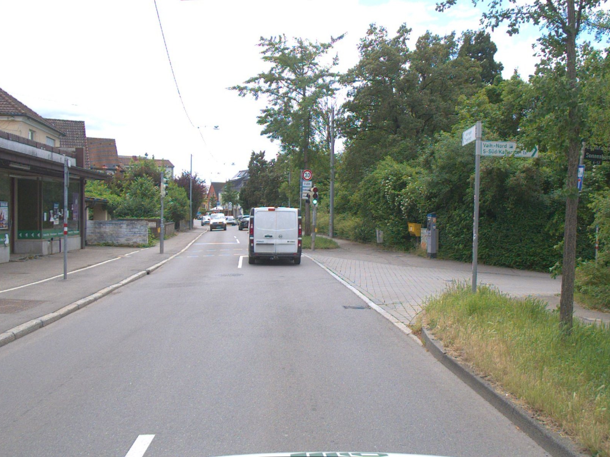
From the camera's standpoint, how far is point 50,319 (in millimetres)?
10067

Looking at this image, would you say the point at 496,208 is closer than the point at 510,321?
No

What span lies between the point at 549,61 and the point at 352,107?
31888 mm

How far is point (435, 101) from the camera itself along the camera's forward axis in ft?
118

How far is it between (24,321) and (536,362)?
25.8 ft

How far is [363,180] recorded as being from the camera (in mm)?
31783

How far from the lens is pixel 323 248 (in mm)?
32620

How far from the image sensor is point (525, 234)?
23992 mm

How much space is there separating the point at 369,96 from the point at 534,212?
505 inches

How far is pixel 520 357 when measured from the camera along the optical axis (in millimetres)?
6075

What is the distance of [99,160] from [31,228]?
1847 inches

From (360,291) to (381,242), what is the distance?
19256 millimetres

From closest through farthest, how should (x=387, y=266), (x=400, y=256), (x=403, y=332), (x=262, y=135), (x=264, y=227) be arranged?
(x=403, y=332)
(x=264, y=227)
(x=387, y=266)
(x=400, y=256)
(x=262, y=135)

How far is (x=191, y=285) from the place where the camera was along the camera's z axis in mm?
15465

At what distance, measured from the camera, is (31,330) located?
920 centimetres

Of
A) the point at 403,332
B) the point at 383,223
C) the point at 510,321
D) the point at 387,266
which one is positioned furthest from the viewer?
the point at 383,223

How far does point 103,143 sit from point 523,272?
62.9 meters

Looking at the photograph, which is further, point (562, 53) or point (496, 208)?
point (496, 208)

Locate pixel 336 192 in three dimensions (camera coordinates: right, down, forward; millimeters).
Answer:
(2685, -2906, 52257)

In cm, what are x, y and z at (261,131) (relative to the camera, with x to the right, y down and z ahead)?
(-262, -557, 3709)

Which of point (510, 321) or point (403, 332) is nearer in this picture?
point (510, 321)

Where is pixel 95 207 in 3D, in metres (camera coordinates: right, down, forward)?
(-12.45, -1.19, 36.72)

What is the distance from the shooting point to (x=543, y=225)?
2383cm
